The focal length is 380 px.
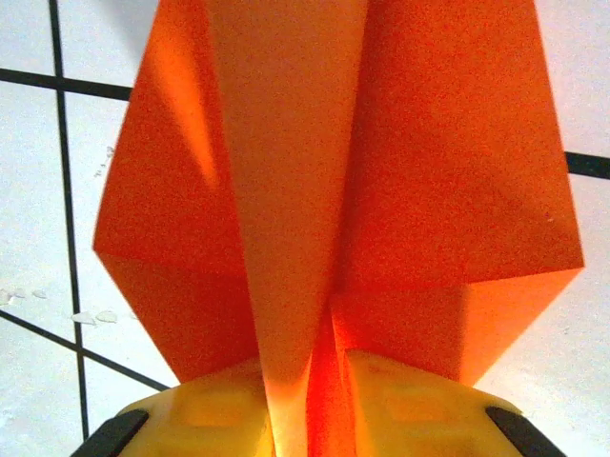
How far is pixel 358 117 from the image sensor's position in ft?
0.266

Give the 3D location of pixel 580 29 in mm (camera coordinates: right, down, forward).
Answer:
(50, -37, 67)

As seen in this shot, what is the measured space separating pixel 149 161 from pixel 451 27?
67 mm

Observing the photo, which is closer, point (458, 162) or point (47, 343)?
point (458, 162)

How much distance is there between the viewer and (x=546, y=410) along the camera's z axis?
8.7cm

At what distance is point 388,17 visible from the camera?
75mm

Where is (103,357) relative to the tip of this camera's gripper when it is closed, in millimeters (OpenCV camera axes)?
(-80, 14, 52)

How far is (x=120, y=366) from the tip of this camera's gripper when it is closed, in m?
0.089

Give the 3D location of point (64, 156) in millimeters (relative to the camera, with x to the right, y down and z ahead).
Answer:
(-80, -25, 125)

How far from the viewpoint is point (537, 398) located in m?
0.087

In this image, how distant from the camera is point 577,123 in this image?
0.233 ft

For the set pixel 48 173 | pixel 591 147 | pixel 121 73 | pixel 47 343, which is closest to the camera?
pixel 591 147

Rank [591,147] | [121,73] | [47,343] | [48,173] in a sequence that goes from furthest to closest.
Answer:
1. [47,343]
2. [48,173]
3. [121,73]
4. [591,147]

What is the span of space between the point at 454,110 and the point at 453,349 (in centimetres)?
5.2

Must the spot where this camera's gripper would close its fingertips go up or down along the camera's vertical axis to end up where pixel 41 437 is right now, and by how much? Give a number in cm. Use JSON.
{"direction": "down", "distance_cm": 6.4}

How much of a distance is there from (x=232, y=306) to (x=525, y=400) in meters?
0.073

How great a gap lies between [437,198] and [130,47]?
0.092 metres

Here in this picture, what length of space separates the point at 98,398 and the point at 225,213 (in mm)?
122

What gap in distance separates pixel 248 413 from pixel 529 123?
76 millimetres

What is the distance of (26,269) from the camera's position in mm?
149

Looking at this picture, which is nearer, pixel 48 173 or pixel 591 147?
pixel 591 147

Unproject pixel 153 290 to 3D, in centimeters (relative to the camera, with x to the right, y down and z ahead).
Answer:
(-3.5, 1.4, 8.7)

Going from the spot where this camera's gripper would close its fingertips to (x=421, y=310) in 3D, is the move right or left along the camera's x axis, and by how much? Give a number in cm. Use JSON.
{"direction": "right", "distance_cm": 2.4}

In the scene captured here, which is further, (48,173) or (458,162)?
(48,173)

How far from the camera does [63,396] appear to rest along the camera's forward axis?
0.162 meters

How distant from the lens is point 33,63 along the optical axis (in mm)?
119

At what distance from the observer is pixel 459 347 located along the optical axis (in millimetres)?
85
